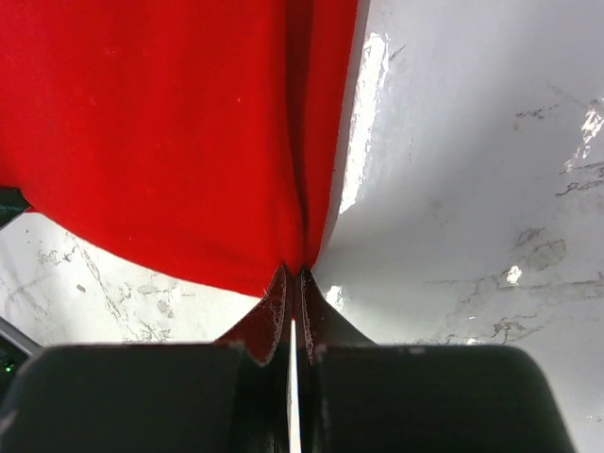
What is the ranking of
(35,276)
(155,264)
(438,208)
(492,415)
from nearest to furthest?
(492,415) → (438,208) → (155,264) → (35,276)

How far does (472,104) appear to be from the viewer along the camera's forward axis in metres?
0.10

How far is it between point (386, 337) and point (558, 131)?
0.09 meters

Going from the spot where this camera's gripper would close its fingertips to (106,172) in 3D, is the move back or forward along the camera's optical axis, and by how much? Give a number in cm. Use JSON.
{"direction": "forward", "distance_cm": 2.9}

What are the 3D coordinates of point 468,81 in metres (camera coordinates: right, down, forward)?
(0.043, -0.038, 0.094)

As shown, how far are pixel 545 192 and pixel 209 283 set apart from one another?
5.70 inches

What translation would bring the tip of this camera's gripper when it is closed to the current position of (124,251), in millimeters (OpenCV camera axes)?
(-97, -7, 56)

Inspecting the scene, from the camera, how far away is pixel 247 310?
0.18m

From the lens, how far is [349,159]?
4.73 inches

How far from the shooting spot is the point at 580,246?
9.8 centimetres

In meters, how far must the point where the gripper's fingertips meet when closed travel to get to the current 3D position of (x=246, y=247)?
0.02

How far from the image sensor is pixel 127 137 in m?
0.16

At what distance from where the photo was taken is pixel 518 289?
0.11m

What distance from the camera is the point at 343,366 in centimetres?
3.3

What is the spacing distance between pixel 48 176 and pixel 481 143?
0.22 metres

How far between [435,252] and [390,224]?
1.7 centimetres

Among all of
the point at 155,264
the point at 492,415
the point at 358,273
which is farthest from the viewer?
the point at 155,264

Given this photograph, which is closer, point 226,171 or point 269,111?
point 269,111

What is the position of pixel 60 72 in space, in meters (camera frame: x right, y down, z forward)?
(-0.106, -0.069, 0.162)

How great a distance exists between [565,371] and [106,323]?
0.914 ft

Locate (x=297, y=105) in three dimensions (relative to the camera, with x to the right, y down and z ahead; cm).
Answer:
(-0.1, -3.9, 11.8)

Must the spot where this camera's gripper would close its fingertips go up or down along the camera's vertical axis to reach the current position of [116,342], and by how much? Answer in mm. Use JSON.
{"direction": "down", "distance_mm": 67}

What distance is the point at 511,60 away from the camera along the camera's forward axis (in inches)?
3.47

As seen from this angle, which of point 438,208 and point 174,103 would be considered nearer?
point 438,208

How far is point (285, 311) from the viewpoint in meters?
0.10

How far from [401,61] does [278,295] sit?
0.07 m

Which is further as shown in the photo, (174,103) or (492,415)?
(174,103)
